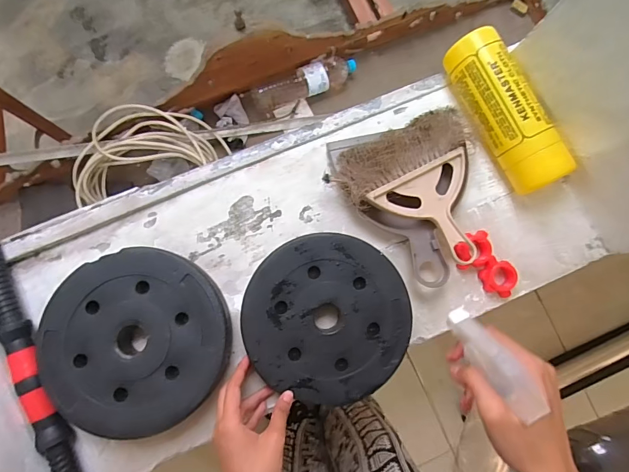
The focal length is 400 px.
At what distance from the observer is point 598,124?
1.312ft

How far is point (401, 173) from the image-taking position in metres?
0.447

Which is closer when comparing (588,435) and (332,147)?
(332,147)

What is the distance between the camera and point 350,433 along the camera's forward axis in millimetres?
705

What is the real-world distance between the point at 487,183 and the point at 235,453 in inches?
15.80

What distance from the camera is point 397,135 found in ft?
1.442

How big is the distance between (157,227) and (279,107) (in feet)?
2.396

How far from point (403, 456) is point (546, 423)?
350 mm

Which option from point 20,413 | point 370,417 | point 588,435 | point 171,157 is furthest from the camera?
point 171,157

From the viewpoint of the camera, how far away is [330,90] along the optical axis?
1.149 m

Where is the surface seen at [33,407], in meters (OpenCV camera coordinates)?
(-0.278, 0.170, 0.393)

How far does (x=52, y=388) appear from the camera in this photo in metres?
0.391

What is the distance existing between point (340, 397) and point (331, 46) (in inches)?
38.79

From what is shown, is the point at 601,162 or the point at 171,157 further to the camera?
the point at 171,157

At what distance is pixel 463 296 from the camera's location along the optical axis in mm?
469

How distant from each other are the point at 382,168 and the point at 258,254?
0.559ft

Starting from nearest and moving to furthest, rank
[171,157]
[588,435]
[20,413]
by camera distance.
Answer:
1. [20,413]
2. [588,435]
3. [171,157]

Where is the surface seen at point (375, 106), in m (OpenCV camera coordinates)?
(0.075, -0.159, 0.488)

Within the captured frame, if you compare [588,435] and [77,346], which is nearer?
[77,346]

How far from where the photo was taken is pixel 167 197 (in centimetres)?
45.7

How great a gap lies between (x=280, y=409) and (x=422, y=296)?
203mm

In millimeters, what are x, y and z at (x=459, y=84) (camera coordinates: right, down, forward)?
(173, -180, 474)

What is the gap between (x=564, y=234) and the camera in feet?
1.563
